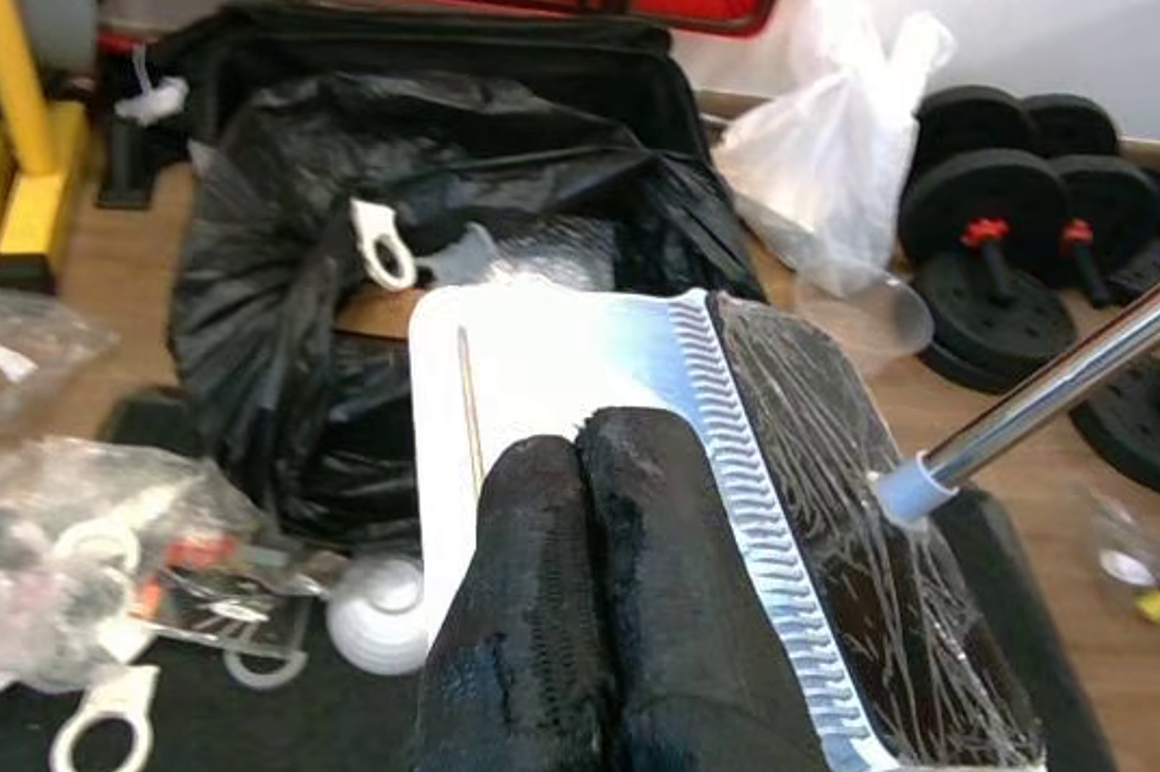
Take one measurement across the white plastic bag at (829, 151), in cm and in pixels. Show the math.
Real size ≈ 29.4 cm
Endpoints: (779, 256), (883, 42)
Size in pixels = sqrt((883 - 779)^2 + (256 - 42)^2) = 238 px
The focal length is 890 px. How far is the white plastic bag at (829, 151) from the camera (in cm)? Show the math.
Distance from the camera = focal length * real size / size in pixels = 890 * 29.4 / 238 = 109.9 cm
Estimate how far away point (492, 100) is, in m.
0.85
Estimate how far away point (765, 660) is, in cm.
6.6
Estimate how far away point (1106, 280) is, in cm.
124.0
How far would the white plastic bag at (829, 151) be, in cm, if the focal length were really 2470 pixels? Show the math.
Distance from the camera = focal length * real size / size in pixels = 2470 * 29.4 / 238 = 305.1 cm
